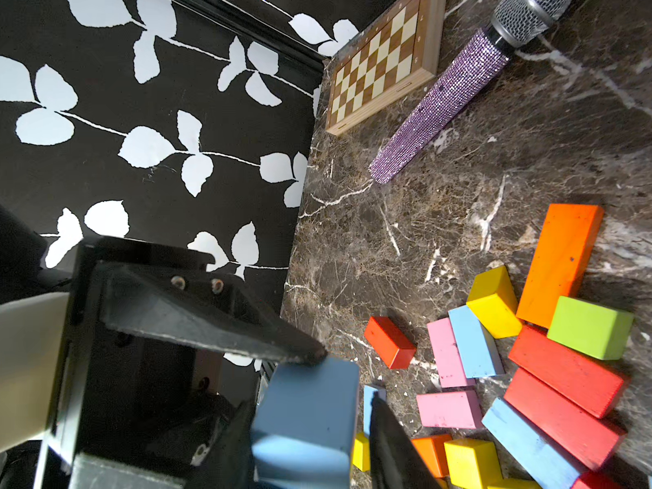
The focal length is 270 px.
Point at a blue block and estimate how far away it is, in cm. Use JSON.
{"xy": [303, 426], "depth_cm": 7.4}
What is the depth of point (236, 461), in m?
0.07
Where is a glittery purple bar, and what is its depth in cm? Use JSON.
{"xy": [480, 60], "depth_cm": 26.0}
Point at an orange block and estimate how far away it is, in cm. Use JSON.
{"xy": [570, 230], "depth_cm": 20.2}
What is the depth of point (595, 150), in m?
0.21
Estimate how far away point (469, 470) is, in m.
0.23
